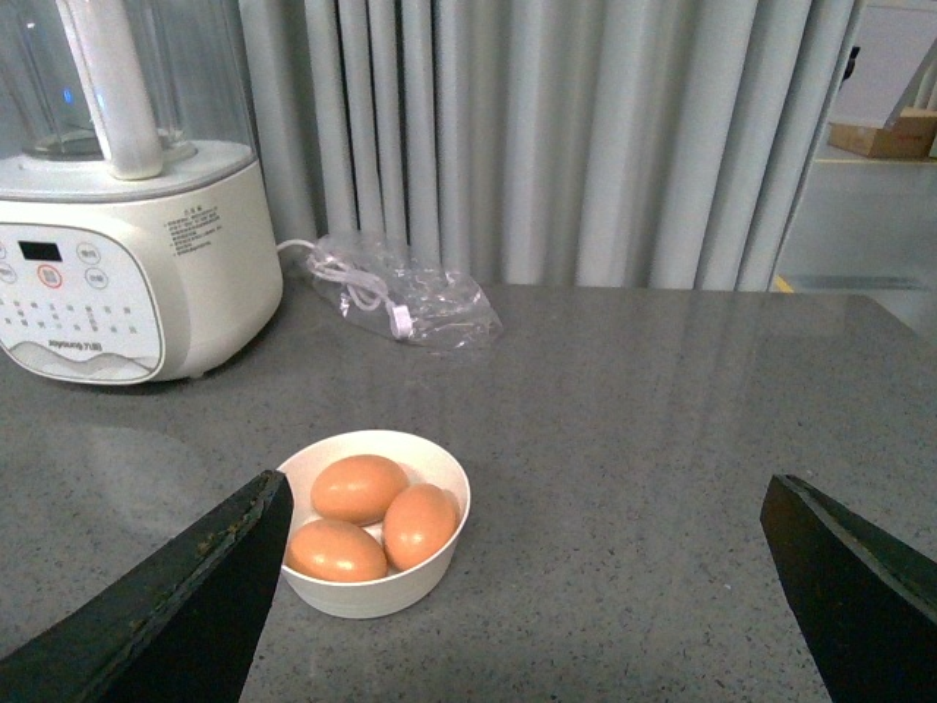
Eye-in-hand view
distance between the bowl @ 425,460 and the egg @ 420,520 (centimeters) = 5.9
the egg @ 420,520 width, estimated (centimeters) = 4.8
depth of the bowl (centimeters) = 36.8
